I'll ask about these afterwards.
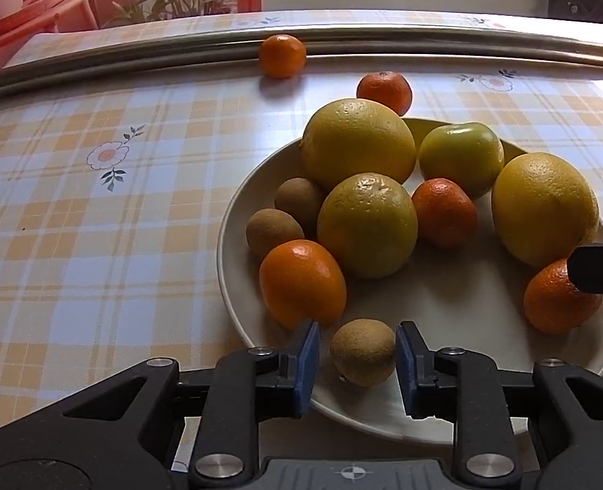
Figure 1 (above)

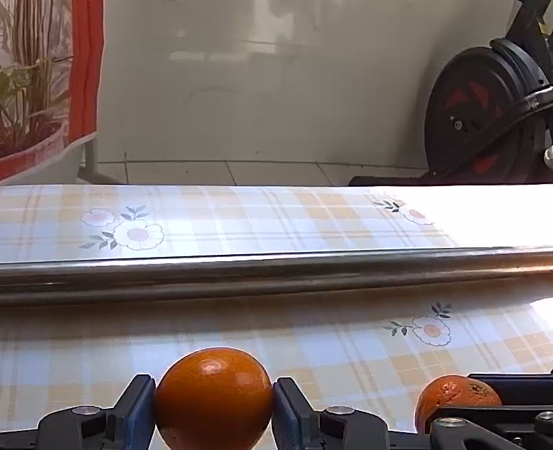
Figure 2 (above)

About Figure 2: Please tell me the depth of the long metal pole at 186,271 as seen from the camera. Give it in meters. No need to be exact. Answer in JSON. {"estimate_m": 0.31}
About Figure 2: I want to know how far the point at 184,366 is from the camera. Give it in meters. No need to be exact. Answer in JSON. {"estimate_m": 0.14}
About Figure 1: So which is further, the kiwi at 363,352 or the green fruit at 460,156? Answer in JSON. {"estimate": "green fruit"}
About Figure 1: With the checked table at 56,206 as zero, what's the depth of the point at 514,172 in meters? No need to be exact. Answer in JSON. {"estimate_m": -0.06}
